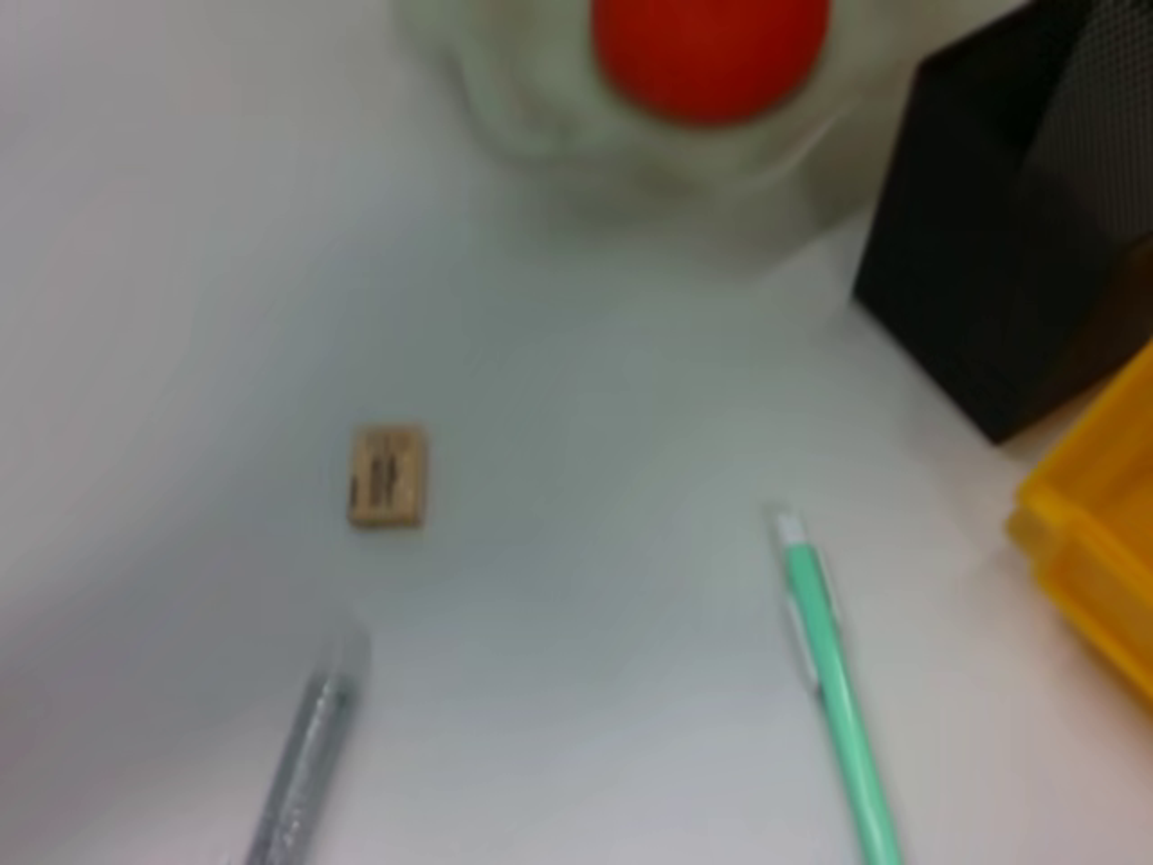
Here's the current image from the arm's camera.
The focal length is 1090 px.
Query: I need the actual distance from the glue stick seen at column 305, row 746 to the eraser seen at column 390, row 474, not the on-screen one.
Result: Approximately 8.3 centimeters.
Query: Is the breadth of the eraser smaller than 4 centimeters? (Y/N)
Result: Y.
